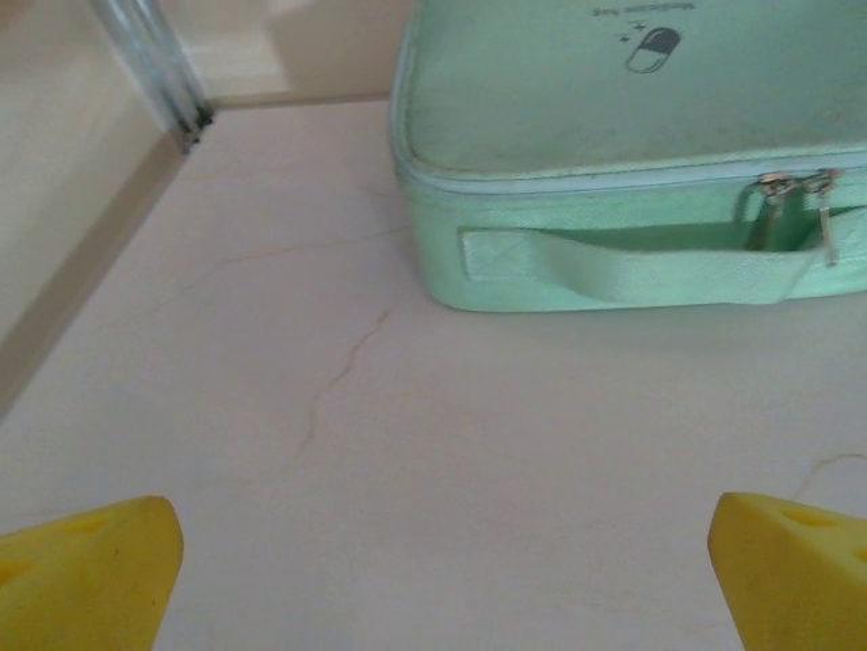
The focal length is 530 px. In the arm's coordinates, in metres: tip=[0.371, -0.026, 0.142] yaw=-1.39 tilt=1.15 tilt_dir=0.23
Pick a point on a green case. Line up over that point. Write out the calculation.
Green case: pixel (610, 136)
Spot straight below the gripper: (488, 647)
Gap right in the image ≈ 0.067 m
Gap up in the image ≈ 0.163 m
Image right, in the arm's axes = (cos(yaw), sin(yaw)) = (cos(-1.39), sin(-1.39)) = (0.180, -0.984)
Image up, in the arm's axes = (-sin(yaw), cos(yaw)) = (0.984, 0.180)
Move = gap right × image right + gap up × image up = 0.067 × (0.180, -0.984) + 0.163 × (0.984, 0.180) = (0.172, -0.037) m
Goal = tip + move = (0.371, -0.026) + (0.172, -0.037) = (0.543, -0.063) m
Length of the move = √(0.172² + (-0.037)²) = 0.176 m
Lined up to begin with (within 0.02 m)? 0.176 ≥ 0.02, so no
